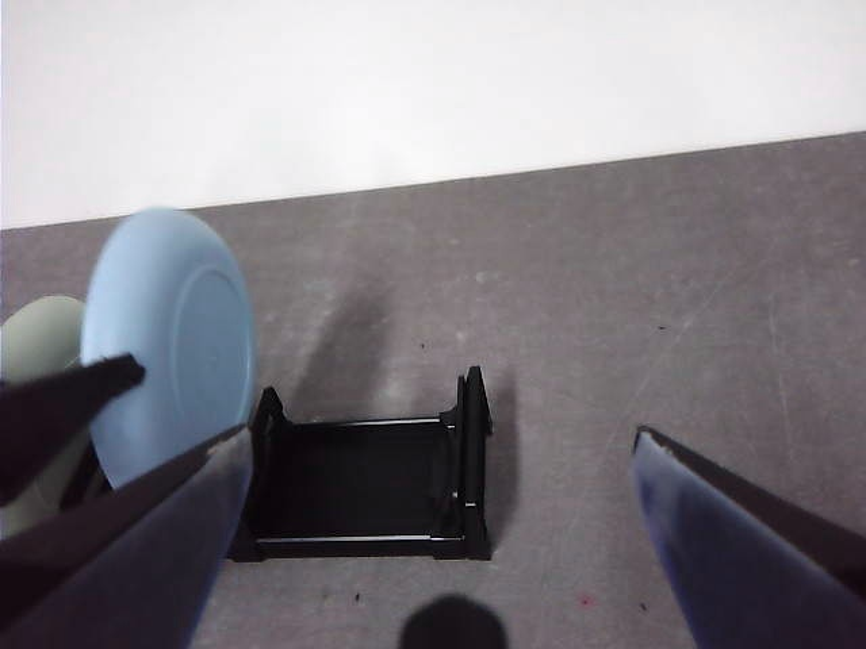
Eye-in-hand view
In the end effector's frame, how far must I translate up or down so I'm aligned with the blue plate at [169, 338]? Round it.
Down by 6 centimetres
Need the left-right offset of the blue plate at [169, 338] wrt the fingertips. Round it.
Left by 15 centimetres
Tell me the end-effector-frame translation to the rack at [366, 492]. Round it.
Left by 6 centimetres, then down by 23 centimetres, then forward by 29 centimetres
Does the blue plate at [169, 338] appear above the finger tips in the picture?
Yes
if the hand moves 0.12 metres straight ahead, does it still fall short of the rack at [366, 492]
Yes
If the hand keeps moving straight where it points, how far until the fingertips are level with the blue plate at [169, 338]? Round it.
Approximately 20 centimetres
